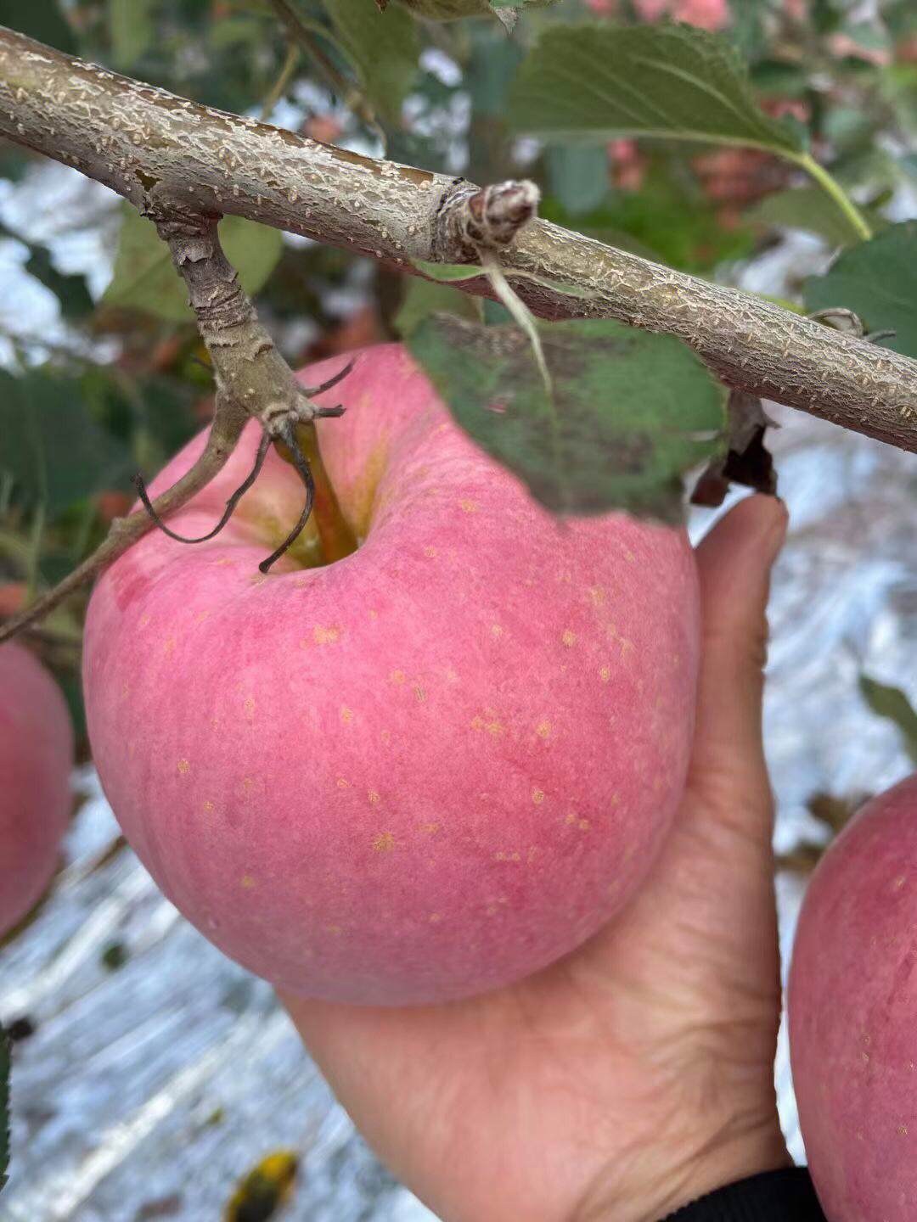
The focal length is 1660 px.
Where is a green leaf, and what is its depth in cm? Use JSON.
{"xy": [587, 411], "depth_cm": 21.0}
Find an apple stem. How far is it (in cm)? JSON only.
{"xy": [325, 500], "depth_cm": 28.3}
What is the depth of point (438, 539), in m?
0.26
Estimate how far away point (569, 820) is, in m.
0.27
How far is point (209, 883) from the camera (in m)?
0.27
